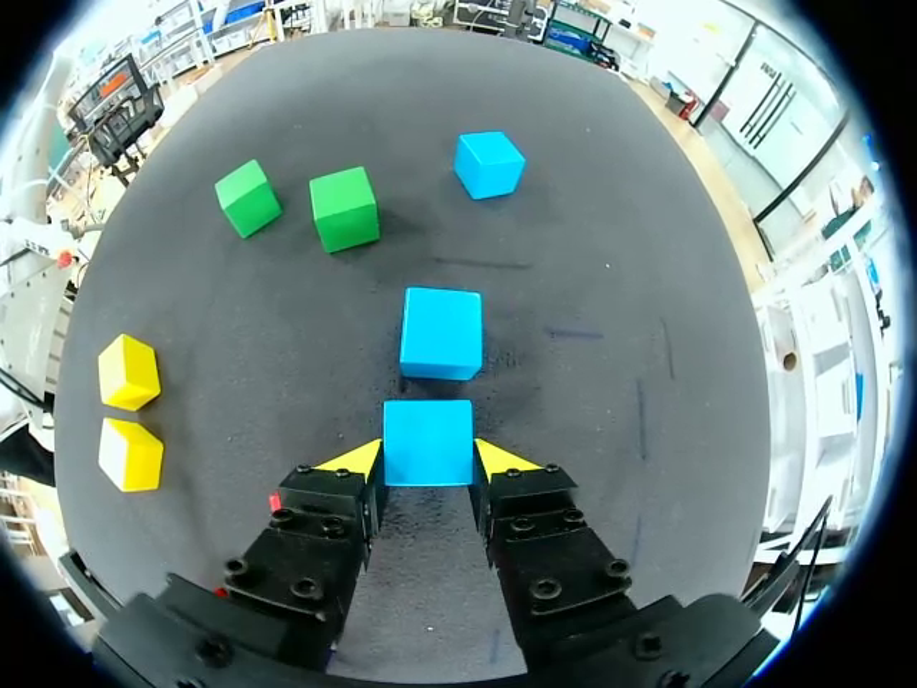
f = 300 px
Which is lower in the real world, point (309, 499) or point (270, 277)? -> It's point (270, 277).
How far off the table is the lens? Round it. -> It's 0.13 m up.
